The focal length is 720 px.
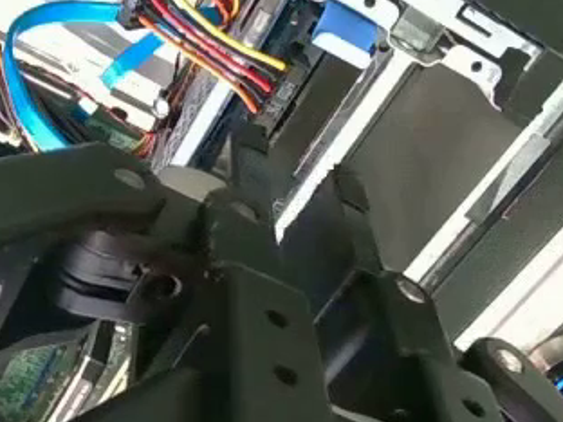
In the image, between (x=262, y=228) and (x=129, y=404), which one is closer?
(x=129, y=404)

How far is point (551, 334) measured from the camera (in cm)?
47.3

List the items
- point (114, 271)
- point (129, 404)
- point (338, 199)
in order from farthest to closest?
point (338, 199) → point (114, 271) → point (129, 404)

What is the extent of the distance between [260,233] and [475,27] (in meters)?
0.10

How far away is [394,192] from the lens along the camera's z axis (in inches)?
12.52

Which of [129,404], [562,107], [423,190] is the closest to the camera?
[129,404]

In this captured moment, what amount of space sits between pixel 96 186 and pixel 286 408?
4.6 cm

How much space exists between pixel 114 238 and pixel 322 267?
48 mm

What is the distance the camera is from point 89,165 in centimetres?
10.8

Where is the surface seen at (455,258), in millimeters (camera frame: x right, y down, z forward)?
(53, 15, 222)

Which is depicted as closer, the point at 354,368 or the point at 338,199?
the point at 354,368

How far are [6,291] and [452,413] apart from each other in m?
0.06

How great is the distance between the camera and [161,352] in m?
0.11

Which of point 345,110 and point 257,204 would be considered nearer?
point 257,204

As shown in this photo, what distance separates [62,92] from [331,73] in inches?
6.07

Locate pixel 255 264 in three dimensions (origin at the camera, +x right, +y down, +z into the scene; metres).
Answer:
(-0.004, 0.008, 0.104)

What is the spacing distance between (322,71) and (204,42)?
0.04 metres

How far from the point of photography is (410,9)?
0.669ft

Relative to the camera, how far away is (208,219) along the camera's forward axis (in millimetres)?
114

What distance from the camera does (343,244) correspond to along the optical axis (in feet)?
0.45

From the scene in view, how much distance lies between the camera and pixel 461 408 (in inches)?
3.64

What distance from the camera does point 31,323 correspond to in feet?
0.32

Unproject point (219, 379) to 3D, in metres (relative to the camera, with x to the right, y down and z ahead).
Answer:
(-0.007, 0.019, 0.081)
